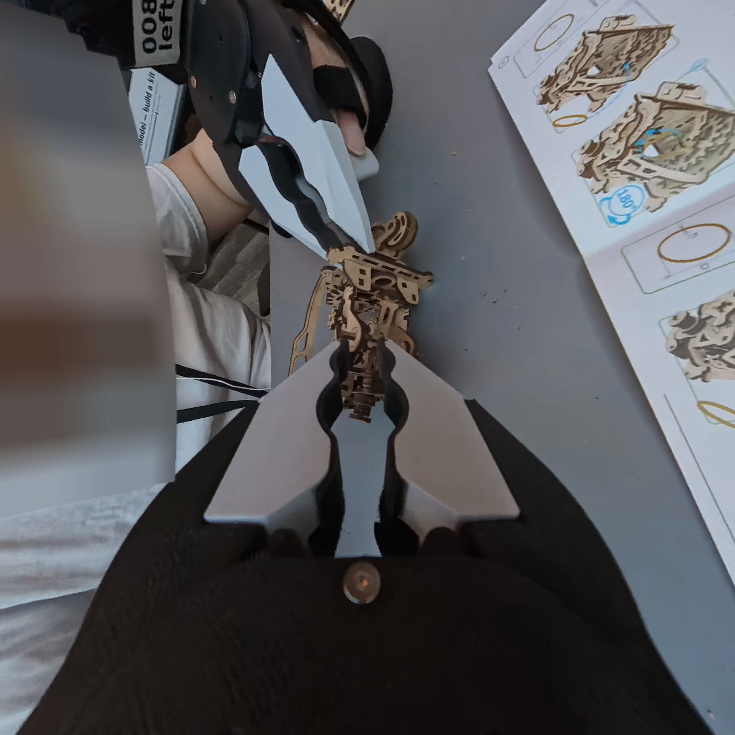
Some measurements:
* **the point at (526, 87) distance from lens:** 172 mm
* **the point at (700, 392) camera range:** 114 mm
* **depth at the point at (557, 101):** 155 mm
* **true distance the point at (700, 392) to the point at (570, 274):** 70 mm
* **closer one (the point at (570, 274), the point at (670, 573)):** The point at (670, 573)
